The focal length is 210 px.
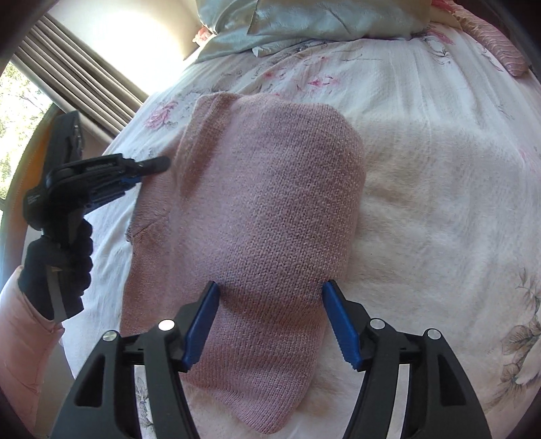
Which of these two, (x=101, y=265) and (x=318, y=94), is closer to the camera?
(x=318, y=94)

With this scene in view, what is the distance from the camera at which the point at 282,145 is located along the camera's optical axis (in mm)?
132

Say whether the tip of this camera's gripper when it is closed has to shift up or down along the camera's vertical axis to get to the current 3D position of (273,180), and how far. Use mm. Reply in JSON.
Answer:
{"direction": "up", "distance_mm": 68}

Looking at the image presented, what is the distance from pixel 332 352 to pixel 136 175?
0.26 metres

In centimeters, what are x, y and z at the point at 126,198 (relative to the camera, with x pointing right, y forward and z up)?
(-26.3, 30.8, 5.8)

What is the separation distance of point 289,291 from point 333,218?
0.05 m

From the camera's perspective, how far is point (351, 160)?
0.13 m

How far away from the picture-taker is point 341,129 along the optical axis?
128 millimetres

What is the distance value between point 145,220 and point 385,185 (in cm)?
24.1

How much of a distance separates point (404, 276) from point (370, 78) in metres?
0.27

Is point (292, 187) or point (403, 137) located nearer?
point (292, 187)

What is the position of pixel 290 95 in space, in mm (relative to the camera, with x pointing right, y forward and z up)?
(29, 257, 198)

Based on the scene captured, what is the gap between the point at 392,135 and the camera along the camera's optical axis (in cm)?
16.9

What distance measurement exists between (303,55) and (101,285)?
560 mm

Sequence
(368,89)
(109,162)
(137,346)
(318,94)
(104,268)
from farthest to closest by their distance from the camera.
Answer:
(104,268) → (318,94) → (368,89) → (109,162) → (137,346)

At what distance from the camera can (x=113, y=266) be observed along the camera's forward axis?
0.27m

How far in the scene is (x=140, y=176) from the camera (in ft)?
0.65

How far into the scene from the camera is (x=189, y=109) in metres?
0.37

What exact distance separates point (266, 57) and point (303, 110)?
0.42m

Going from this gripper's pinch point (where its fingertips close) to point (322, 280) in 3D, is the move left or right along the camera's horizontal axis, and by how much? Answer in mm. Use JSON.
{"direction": "right", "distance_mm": 30}

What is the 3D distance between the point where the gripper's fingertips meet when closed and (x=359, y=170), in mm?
101

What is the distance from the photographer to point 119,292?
0.25 metres

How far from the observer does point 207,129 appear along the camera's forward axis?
0.17 m

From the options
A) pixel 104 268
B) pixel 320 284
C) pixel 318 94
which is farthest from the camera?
pixel 104 268

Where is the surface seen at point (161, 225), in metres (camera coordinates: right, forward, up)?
(-0.112, 0.192, 0.005)

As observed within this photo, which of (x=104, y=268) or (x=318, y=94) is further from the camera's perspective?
(x=104, y=268)

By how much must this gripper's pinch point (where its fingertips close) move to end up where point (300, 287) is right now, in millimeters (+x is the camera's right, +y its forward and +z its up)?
(16, -14, 4)
